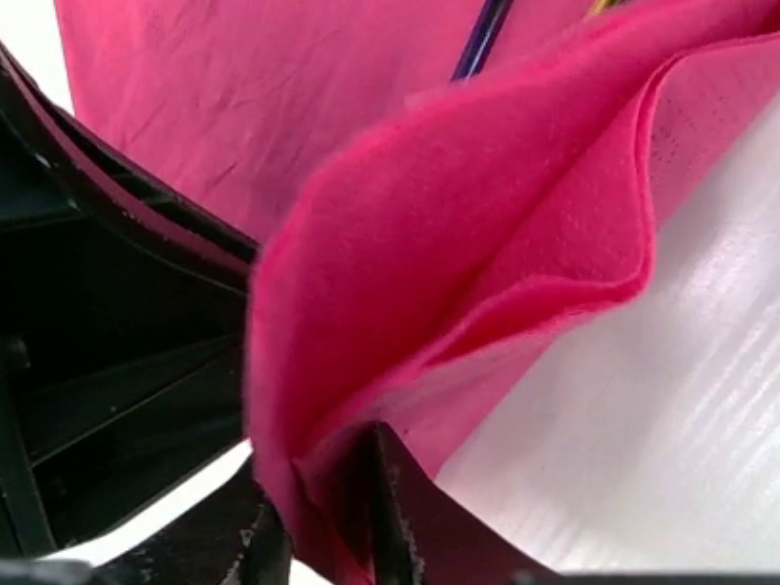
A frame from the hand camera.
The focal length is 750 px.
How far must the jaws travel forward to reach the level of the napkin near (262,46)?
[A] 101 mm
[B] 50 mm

[A]

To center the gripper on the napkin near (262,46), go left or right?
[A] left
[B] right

[A]

